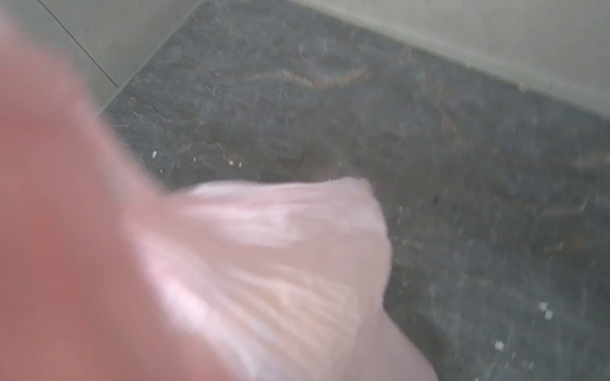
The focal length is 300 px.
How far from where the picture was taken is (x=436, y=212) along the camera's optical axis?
0.348m

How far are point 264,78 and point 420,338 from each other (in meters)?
0.380

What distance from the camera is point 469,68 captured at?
0.415 meters

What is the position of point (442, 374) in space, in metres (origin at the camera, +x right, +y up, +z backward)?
(0.126, -0.161, -0.286)

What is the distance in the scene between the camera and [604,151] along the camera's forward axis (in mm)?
351

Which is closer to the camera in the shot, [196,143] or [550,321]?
[550,321]

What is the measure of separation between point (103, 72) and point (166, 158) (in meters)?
0.264

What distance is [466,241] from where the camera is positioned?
0.331 meters

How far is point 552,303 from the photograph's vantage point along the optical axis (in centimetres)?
30.0

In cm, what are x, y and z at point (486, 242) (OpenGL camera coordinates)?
(18.4, -5.2, -32.8)

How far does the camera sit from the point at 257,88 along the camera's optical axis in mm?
459

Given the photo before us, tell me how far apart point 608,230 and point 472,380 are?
7.47 inches

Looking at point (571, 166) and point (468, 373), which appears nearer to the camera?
point (468, 373)

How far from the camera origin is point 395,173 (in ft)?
1.223

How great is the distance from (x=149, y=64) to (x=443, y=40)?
467 mm

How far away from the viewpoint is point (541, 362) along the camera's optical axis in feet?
0.924

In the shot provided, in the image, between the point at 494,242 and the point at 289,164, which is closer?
the point at 494,242
